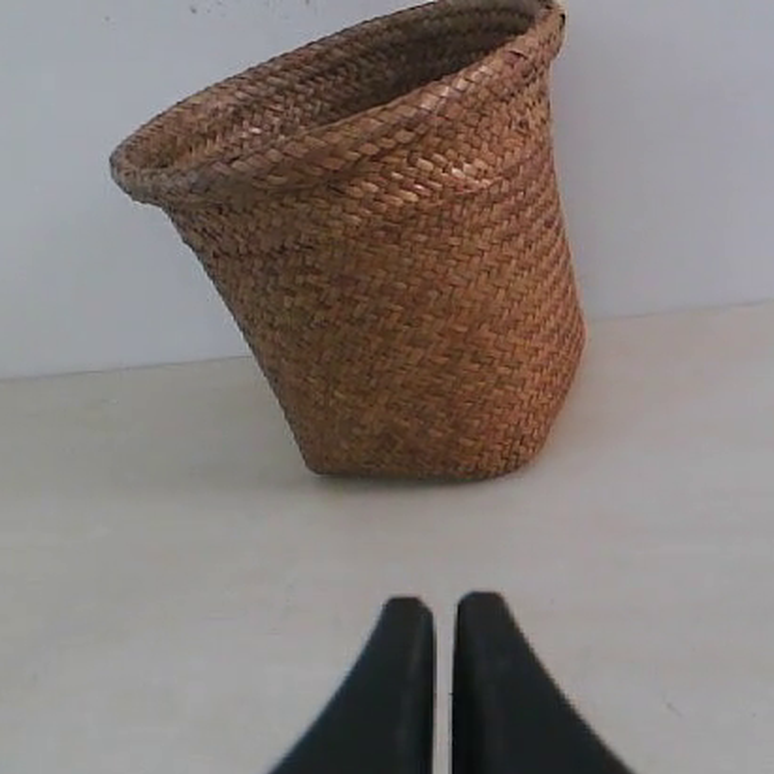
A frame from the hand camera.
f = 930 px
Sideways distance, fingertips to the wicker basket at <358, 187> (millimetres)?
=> 36 to the left
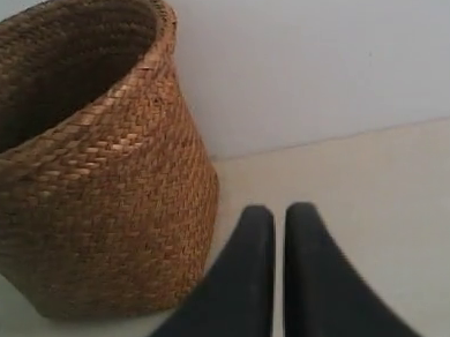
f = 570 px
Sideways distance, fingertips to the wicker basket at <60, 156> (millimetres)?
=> 142 to the left
